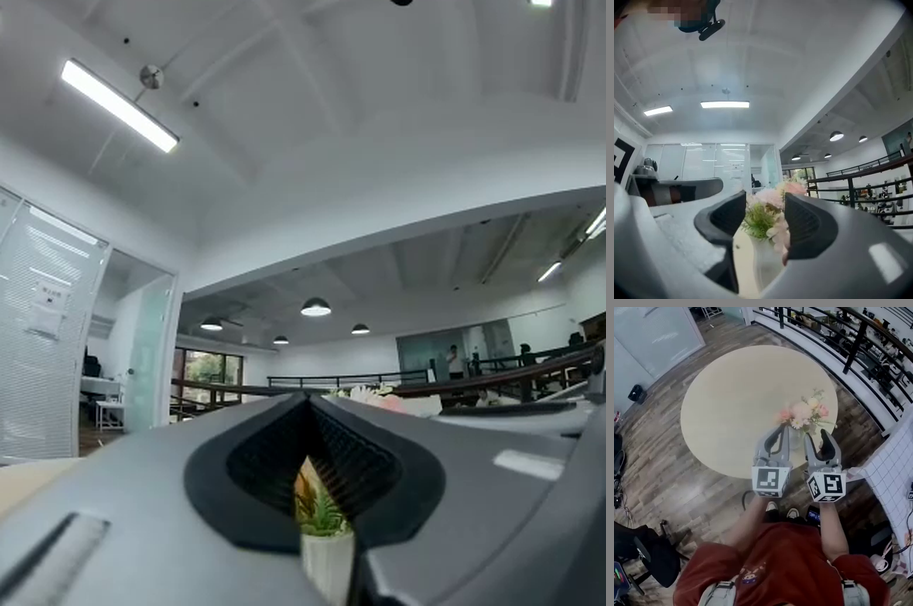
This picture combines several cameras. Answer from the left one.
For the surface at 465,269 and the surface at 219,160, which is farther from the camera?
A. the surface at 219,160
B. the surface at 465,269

B. the surface at 465,269

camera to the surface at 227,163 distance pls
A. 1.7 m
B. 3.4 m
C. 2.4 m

C. 2.4 m

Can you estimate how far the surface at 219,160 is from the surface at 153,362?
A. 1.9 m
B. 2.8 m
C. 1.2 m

B. 2.8 m

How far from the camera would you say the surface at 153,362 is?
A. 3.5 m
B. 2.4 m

B. 2.4 m

